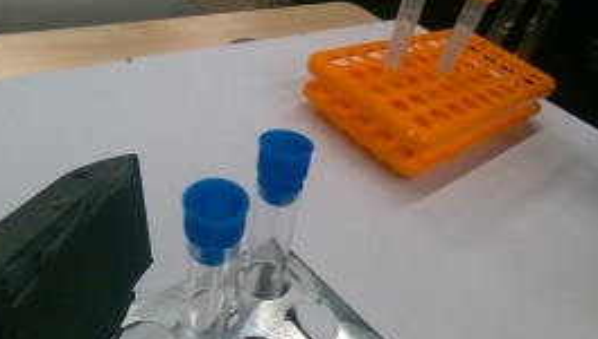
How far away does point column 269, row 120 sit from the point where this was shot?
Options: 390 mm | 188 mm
390 mm
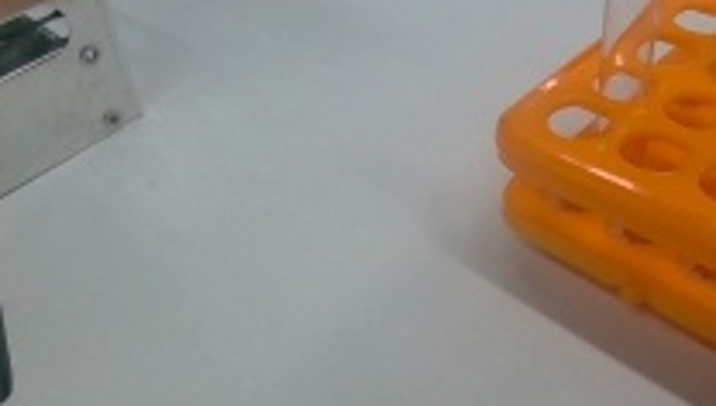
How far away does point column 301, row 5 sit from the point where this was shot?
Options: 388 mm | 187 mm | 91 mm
388 mm
